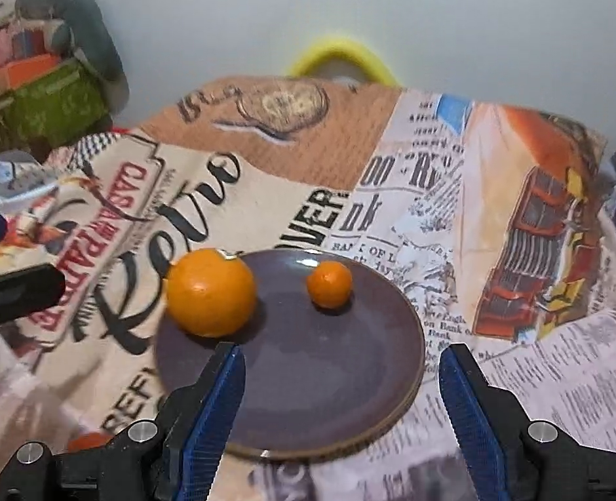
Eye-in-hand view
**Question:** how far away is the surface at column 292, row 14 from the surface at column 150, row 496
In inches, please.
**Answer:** I get 53.7 inches.

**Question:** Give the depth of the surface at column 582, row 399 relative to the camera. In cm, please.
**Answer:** Roughly 22.7 centimetres.

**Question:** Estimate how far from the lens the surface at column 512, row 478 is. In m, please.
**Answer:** Somewhere near 0.062 metres.

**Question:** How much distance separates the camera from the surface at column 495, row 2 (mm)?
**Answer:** 952 millimetres or so.

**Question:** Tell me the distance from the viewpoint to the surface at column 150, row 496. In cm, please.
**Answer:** It's roughly 6.3 centimetres from the lens.

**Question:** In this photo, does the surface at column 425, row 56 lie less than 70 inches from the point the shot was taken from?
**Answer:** Yes.

